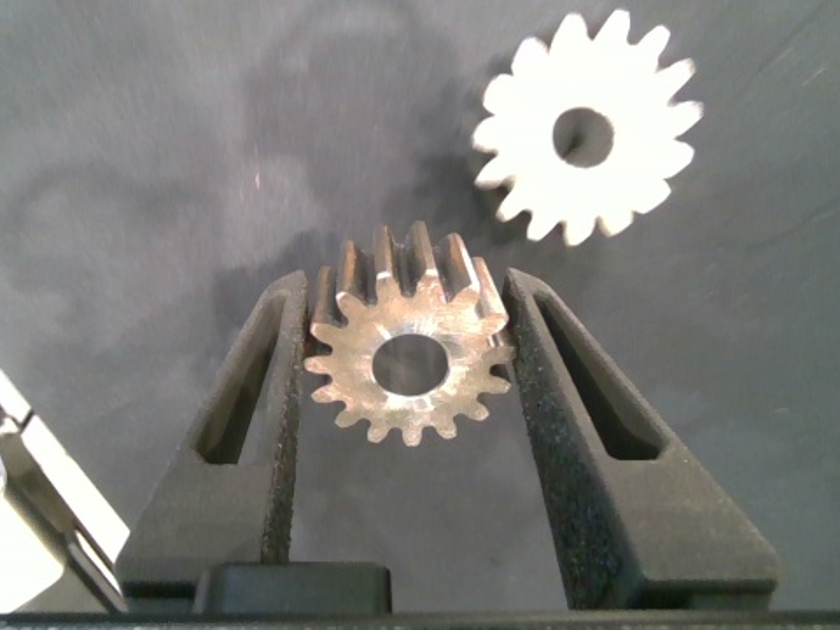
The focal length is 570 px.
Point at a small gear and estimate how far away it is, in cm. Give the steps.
Location: (585, 77)
Endpoints: (526, 41), (645, 210)
Size in pixels = √((645 − 526)² + (210 − 41)²) = 207 px
Real size ≈ 4.9 cm
Depth = focal length × real size / size in pixels = 570 × 4.9 / 207 = 13.5 cm
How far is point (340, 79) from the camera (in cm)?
15.8
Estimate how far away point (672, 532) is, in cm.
6.6
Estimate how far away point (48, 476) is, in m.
0.29
